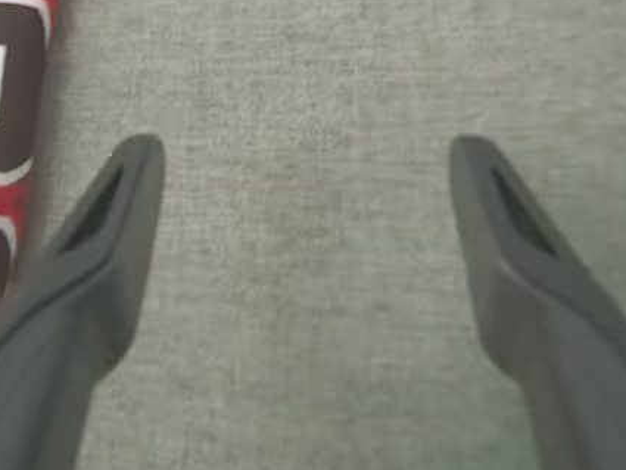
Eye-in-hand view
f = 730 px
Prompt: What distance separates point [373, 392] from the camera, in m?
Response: about 0.134 metres

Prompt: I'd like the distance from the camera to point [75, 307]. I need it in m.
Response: about 0.079 metres

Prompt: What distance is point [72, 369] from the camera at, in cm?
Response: about 7.7 centimetres

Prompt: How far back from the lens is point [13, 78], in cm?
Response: about 14.2 centimetres

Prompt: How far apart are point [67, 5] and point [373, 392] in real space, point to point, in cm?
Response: about 10.3 centimetres

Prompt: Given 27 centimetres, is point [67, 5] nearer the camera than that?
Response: yep

